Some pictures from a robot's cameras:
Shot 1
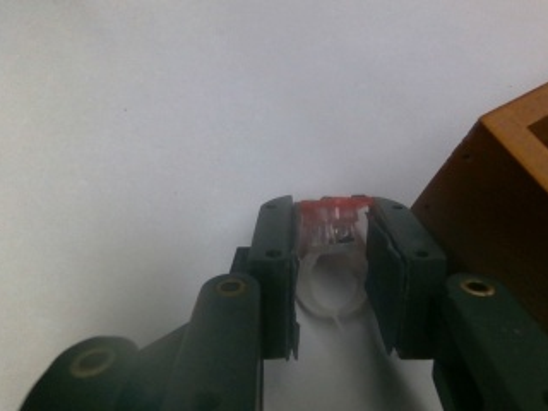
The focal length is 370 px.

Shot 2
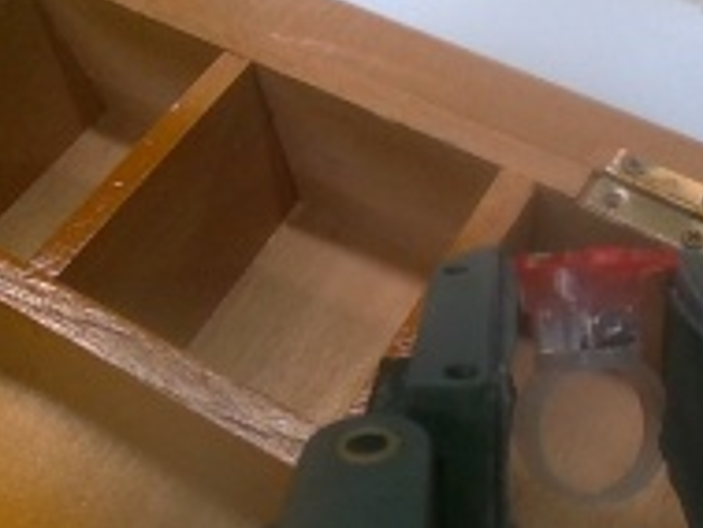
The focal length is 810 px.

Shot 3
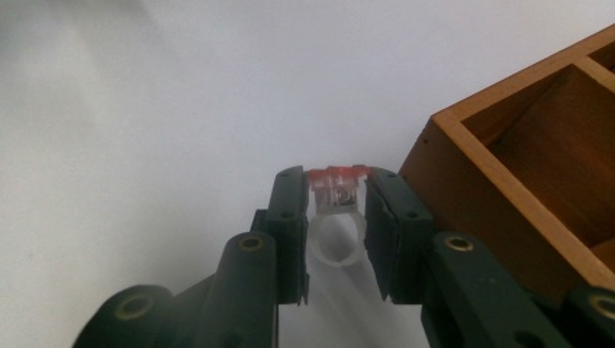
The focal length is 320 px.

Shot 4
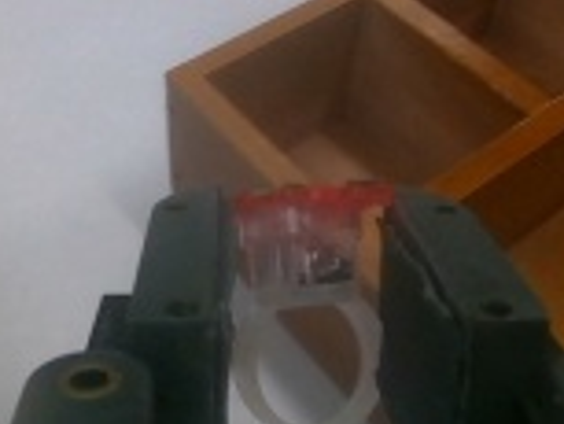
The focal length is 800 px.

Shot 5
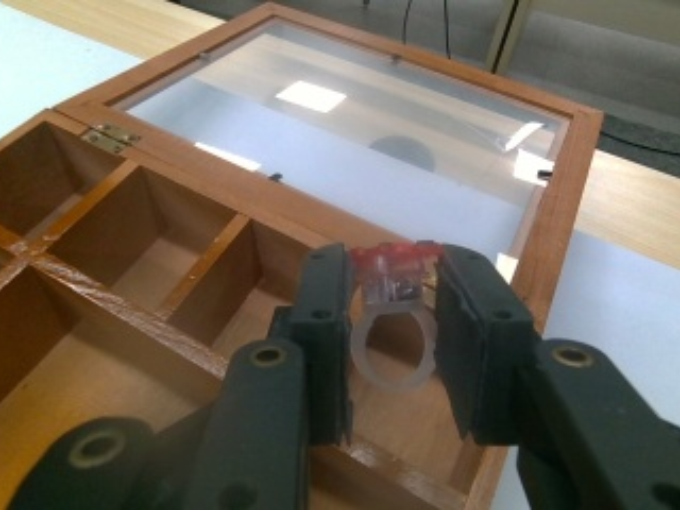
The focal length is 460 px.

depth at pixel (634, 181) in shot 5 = 31.7 cm
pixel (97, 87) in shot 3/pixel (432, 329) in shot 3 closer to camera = Pixel (432, 329) in shot 3
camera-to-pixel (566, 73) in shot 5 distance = 156.4 cm
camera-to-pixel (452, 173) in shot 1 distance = 8.4 cm
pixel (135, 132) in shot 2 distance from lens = 22.3 cm
